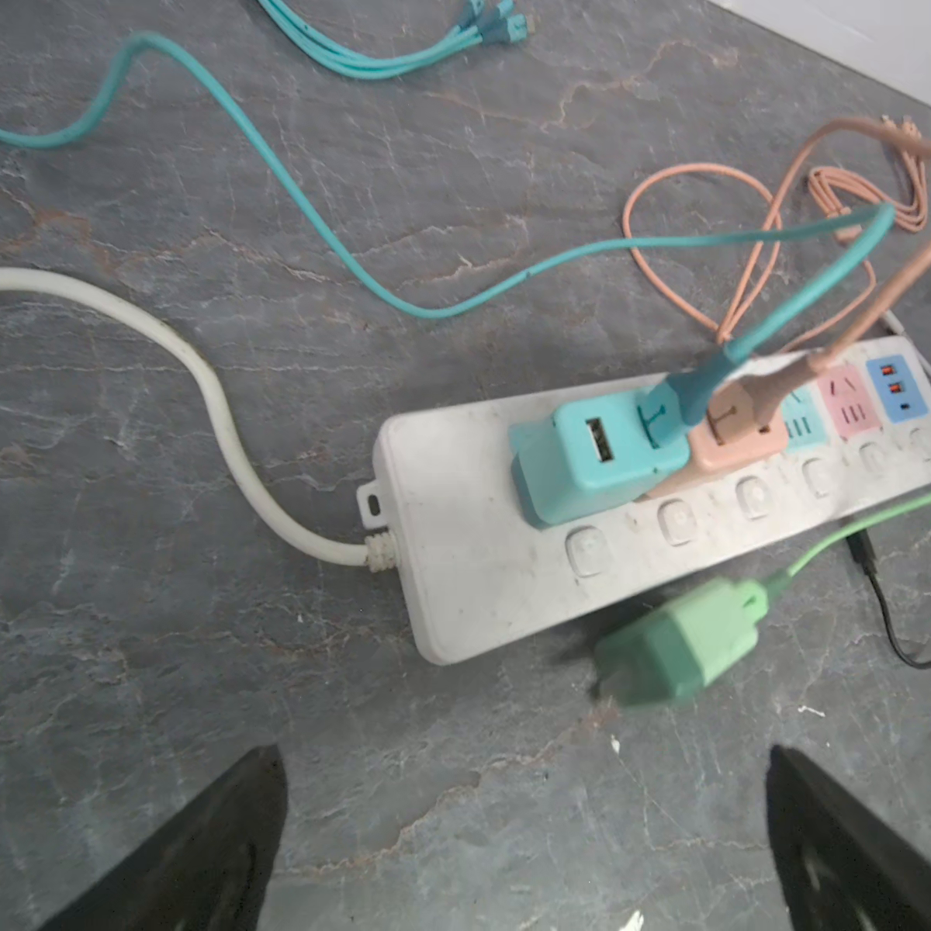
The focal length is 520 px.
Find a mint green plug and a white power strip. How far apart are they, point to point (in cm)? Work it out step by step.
Mint green plug: at (663, 657), depth ≈ 17.6 cm
White power strip: at (497, 579), depth ≈ 17.2 cm
Offset across the image ≈ 6.1 cm
Depth offset = 17.6 − 17.2 = 0.4 cm
Total distance = √(offset across the image² + depth offset²) = √(6.1² + 0.4²) = 6.1 cm
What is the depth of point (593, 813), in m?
0.190
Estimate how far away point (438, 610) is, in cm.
16.2
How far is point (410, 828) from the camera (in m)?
0.168
